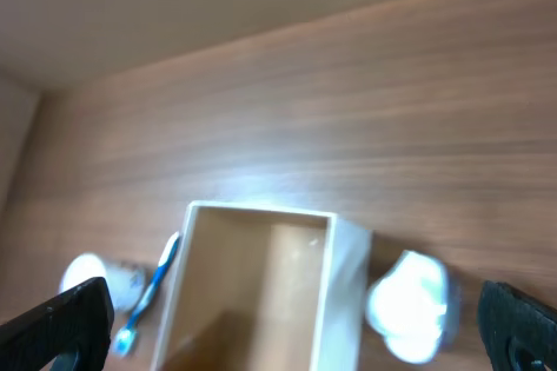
I need to move sideways to line up with the box at (267,293), and the move is 48mm to the left.
The box at (267,293) lies ahead of the gripper tips, along the gripper axis, by 285mm.
